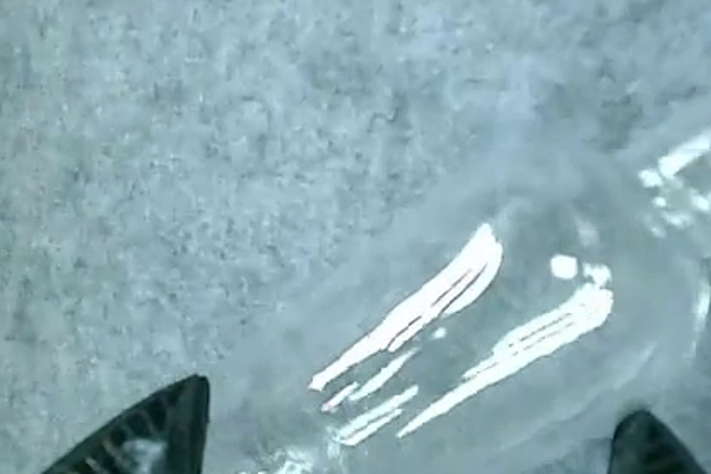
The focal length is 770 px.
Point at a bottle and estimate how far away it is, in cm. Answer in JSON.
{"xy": [525, 305], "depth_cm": 13.2}
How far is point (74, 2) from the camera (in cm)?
17.4
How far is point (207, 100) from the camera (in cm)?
15.9
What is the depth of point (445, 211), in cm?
13.7
